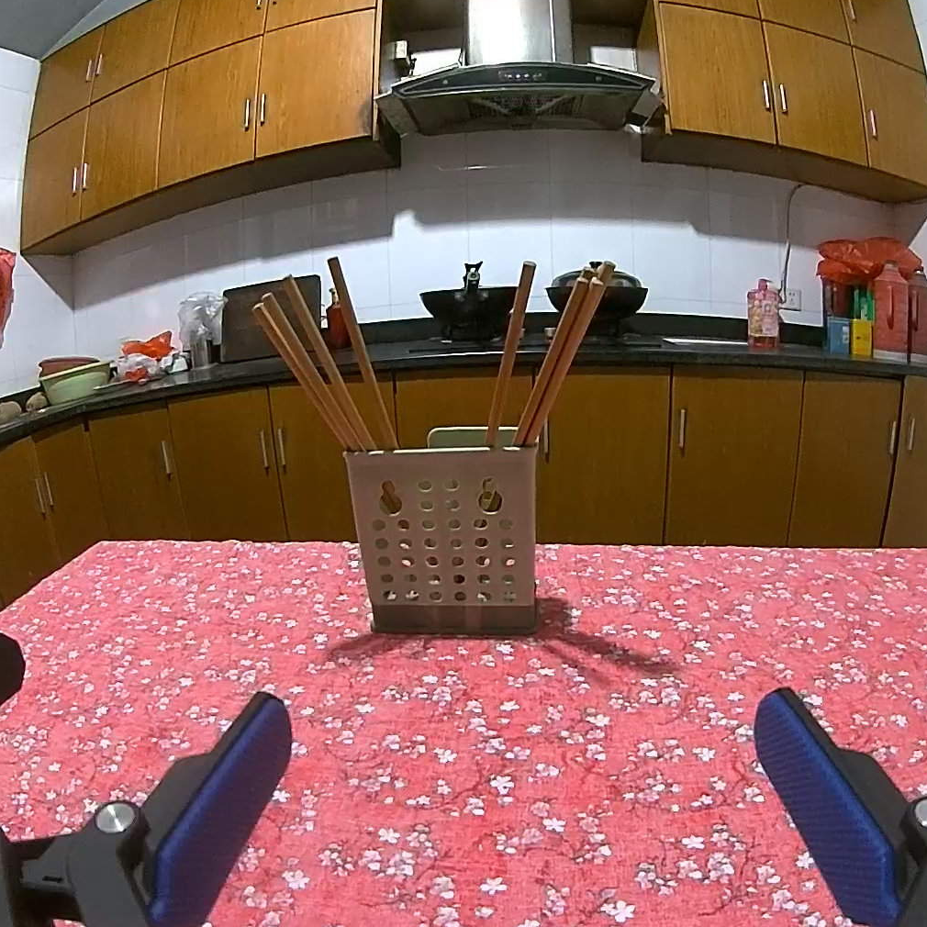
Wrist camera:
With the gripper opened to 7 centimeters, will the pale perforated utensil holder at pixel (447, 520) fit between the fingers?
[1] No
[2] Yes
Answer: 1
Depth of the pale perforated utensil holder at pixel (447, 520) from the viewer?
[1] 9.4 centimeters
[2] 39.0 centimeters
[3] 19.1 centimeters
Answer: 2
